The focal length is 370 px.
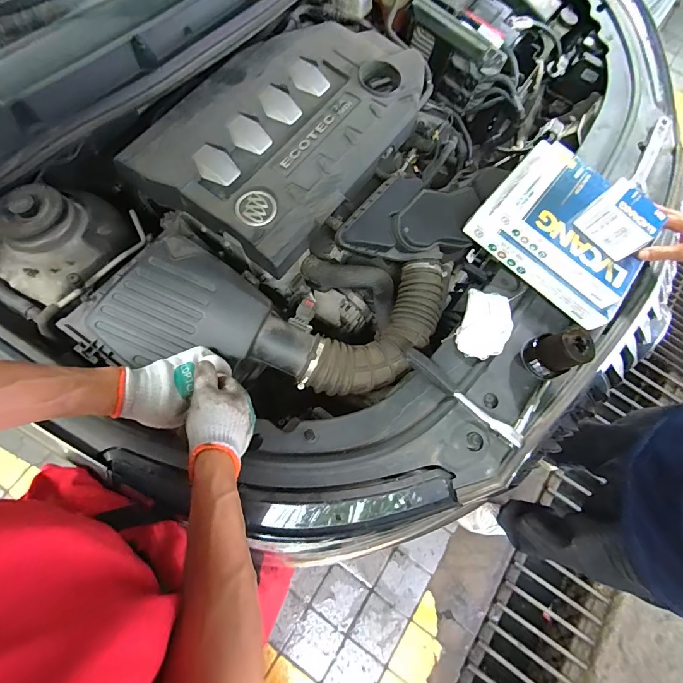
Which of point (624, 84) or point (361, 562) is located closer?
point (624, 84)

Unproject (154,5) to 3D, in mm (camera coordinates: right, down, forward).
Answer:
(-308, -555, 615)

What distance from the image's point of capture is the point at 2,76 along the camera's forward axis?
0.553 meters

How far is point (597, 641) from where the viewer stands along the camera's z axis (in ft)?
3.878

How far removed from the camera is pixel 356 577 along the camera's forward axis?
125.4 cm

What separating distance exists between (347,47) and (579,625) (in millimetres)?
1798

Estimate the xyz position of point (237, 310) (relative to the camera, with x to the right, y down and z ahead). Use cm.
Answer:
(-17.0, -5.0, 60.7)

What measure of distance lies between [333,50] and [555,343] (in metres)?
0.714

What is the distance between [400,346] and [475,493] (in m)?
0.277

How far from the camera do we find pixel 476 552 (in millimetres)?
1273

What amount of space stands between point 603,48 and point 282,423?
3.605ft

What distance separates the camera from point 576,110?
917mm

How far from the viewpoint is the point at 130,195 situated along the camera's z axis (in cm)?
88.8

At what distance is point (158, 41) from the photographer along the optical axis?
2.036 ft

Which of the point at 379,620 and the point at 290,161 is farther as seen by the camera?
the point at 379,620

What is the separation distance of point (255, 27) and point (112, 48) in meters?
0.249

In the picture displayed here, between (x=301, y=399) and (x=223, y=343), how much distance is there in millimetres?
292

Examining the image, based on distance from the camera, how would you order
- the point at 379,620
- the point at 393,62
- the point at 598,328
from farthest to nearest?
the point at 379,620, the point at 393,62, the point at 598,328

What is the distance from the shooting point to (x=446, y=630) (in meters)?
1.206

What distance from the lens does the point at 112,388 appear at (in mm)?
478

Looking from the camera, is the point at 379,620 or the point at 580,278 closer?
the point at 580,278

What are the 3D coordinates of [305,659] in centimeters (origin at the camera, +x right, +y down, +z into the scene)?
(-11.3, 99.2, 116.0)

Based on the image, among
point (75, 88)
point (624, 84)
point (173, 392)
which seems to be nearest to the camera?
point (173, 392)
